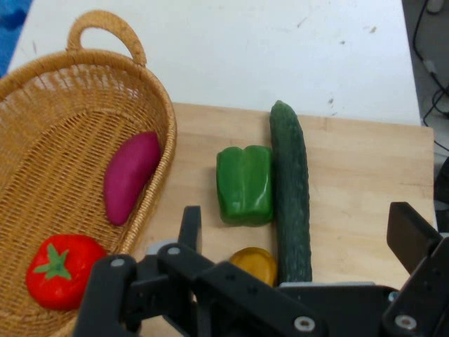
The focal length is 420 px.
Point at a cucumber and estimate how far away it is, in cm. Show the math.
Location: (292, 193)
Edge pixels: (273, 192), (308, 191)
Size in pixels = sqrt((308 - 273)^2 + (192 - 191)^2) = 35 px
Real size: about 3.7 cm
Depth = focal length * real size / size in pixels = 420 * 3.7 / 35 = 44.4 cm
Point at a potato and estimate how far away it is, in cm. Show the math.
Location: (254, 264)
Edge pixels: (238, 251), (276, 273)
Size in pixels = sqrt((276 - 238)^2 + (273 - 251)^2) = 44 px
Real size: about 4.4 cm
Depth = focal length * real size / size in pixels = 420 * 4.4 / 44 = 42.0 cm
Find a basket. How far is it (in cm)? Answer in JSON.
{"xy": [41, 119], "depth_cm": 57.0}
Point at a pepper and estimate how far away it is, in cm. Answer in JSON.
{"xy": [244, 184], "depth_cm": 44.3}
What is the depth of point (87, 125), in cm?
56.8
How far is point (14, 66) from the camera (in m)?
0.66
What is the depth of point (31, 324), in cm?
45.5
